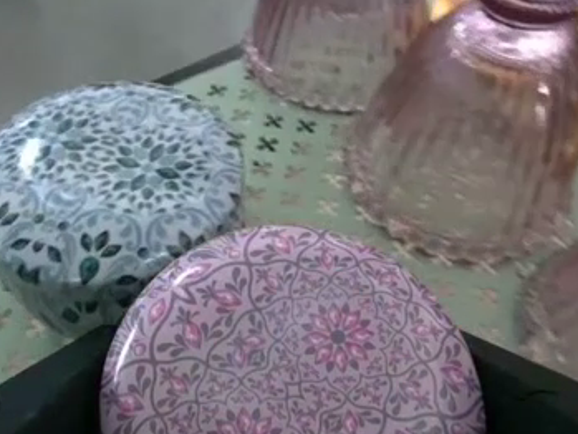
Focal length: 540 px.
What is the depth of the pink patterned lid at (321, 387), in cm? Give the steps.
Actual size: about 5.9 cm
Endpoints: (101, 387), (479, 387)
Size in pixels = 479 - 101 = 378 px
Distance = focal length * actual size / size in pixels = 540 * 5.9 / 378 = 8.4 cm
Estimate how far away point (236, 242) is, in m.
0.091
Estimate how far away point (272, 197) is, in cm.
17.3
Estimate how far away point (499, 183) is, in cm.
14.6
